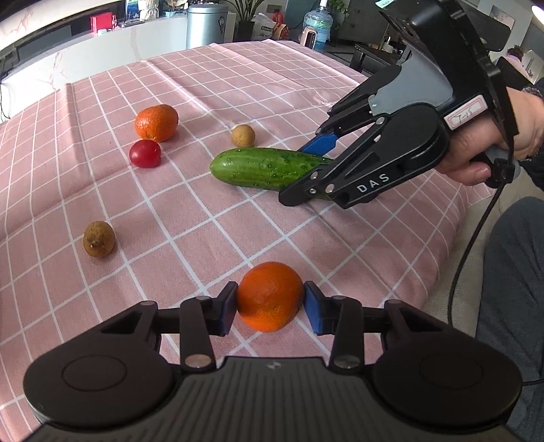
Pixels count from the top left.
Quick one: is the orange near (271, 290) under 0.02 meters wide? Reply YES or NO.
NO
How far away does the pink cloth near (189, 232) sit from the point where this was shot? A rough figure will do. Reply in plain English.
About 0.19 meters.
